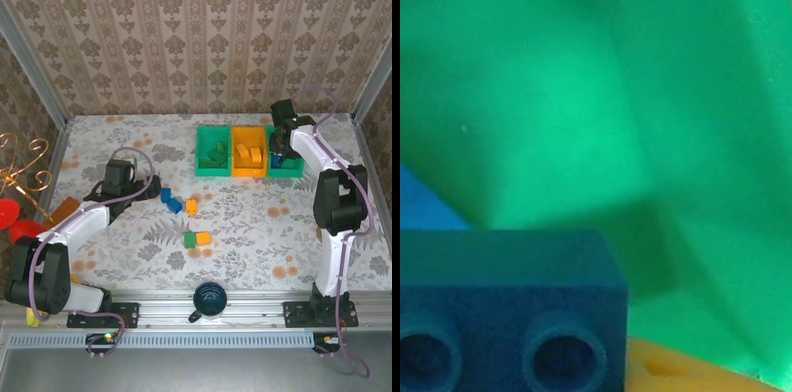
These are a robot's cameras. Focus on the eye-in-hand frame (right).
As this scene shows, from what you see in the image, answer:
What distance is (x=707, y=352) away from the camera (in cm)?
16.2

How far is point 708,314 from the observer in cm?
17.8

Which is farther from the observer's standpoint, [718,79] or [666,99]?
[666,99]

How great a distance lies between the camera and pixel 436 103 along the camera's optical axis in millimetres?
176

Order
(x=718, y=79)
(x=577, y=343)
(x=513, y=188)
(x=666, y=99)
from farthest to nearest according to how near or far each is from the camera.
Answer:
(x=513, y=188) → (x=666, y=99) → (x=718, y=79) → (x=577, y=343)

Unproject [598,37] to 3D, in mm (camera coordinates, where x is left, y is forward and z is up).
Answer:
(-1, 185, 46)

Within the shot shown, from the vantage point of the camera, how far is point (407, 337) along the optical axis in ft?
0.236

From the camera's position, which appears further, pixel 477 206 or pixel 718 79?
pixel 477 206

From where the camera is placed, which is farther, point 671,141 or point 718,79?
point 671,141

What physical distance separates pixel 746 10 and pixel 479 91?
0.283 feet

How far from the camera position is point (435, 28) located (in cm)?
17.4

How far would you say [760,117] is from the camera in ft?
0.406

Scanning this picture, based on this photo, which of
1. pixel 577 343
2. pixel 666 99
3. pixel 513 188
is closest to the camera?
pixel 577 343

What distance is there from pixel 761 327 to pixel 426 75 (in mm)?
108

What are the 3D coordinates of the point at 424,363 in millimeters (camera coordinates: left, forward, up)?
(20, 73, -19)

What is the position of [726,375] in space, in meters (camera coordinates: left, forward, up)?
(-0.016, 0.084, -0.022)

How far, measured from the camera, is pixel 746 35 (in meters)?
0.118

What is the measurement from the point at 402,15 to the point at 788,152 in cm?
11.1

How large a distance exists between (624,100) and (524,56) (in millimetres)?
32

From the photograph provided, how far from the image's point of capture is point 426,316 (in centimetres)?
7.0

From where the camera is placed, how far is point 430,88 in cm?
17.5

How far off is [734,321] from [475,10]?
0.353 ft

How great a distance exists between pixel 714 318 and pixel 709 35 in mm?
79
